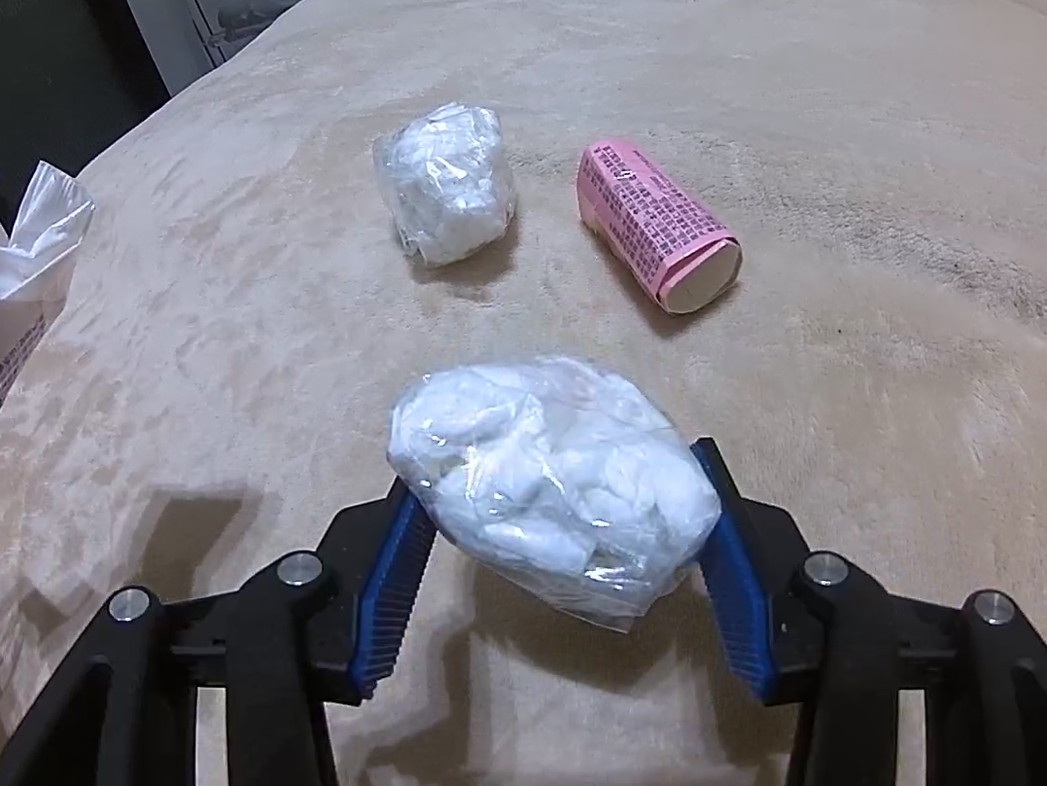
Would a 3 in slot accommodate the pink printed roll at <658, 225> widthwise? Answer in JSON. Answer: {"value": true}
Quick one: the beige bed at <906, 74> or the pink printed roll at <658, 225>, which is farther out from the camera? Answer in JSON. Answer: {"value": "beige bed"}
The pink printed roll at <658, 225> to the beige bed at <906, 74>, how far in inches? Roughly is fine. Answer in JSON. Answer: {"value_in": 8}
